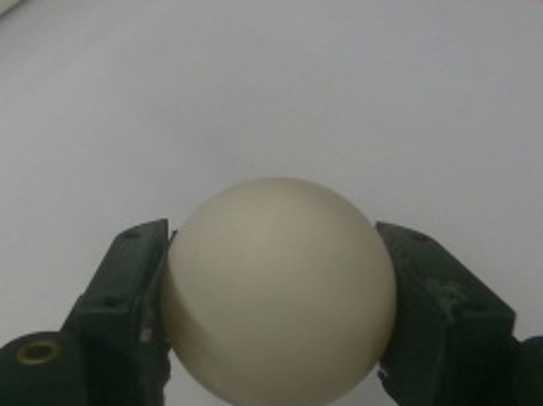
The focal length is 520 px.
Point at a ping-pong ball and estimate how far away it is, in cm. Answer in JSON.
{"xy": [263, 359], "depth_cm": 8.1}
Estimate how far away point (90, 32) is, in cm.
29.2
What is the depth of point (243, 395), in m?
0.08
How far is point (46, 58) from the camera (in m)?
0.28
